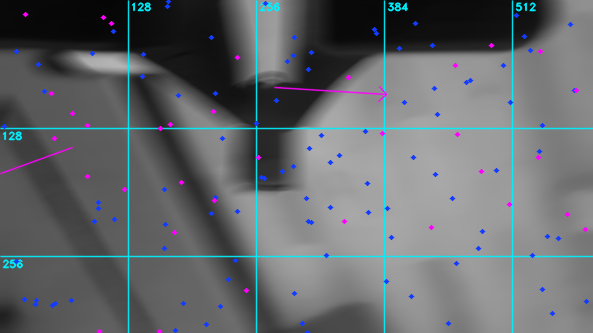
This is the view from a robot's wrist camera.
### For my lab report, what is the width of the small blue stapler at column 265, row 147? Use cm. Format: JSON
{"value_cm": 1.7}

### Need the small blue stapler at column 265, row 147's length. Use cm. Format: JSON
{"value_cm": 4.0}

